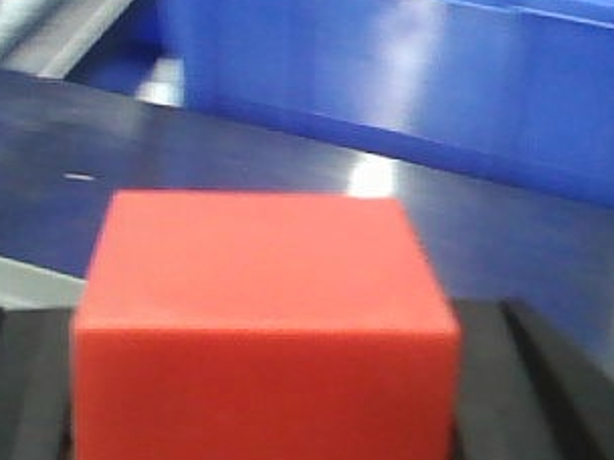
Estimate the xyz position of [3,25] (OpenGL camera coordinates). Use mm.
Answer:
(-242, 162, -769)

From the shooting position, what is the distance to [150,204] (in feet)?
0.355

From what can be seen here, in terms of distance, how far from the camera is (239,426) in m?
0.091

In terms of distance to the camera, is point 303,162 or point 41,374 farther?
point 303,162

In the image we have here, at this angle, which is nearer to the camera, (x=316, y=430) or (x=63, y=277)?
(x=316, y=430)

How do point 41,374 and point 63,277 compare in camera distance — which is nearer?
point 41,374

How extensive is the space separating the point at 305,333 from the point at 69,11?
2.459 feet

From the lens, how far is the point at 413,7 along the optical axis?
585mm

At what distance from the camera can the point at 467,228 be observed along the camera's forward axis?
58.9cm

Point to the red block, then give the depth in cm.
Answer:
[259,428], 9.1 cm

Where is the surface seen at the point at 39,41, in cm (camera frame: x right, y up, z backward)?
(-20.7, 14.5, -75.1)

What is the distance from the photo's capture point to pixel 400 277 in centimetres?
9.6

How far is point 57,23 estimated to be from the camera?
773 mm

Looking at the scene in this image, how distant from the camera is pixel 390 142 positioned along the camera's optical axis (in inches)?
25.82

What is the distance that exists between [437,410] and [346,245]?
18 mm

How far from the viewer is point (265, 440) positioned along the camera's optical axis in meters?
0.092

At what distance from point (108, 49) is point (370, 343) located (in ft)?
2.434

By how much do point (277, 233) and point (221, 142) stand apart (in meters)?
0.547
